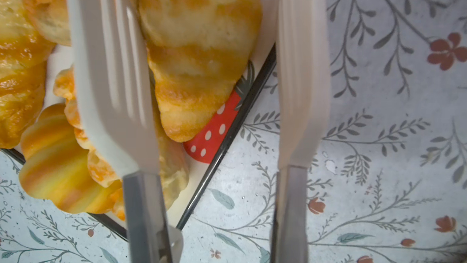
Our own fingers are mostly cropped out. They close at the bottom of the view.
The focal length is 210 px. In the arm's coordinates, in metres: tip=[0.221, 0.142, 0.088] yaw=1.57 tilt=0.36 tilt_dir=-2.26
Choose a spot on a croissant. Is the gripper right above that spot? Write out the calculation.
Croissant: pixel (198, 0)
Where the gripper would land: (246, 184)
Offset right in the image ~ -0.018 m
Offset up in the image ~ 0.108 m
Image right, in the arm's axes = (cos(yaw), sin(yaw)) = (cos(1.57), sin(1.57)) = (0.001, 1.000)
Image up, in the arm's axes = (-sin(yaw), cos(yaw)) = (-1.000, 0.001)
Move = offset right * image right + offset up * image up = -0.018 * (0.001, 1.000) + 0.108 * (-1.000, 0.001) = (-0.108, -0.018) m
Target = tip + move = (0.221, 0.142) + (-0.108, -0.018) = (0.113, 0.124) m
Length of the move = sqrt((-0.108)**2 + (-0.018)**2) = 0.109 m
Lined up (within 0.02 m)? 0.109 >= 0.02, so no
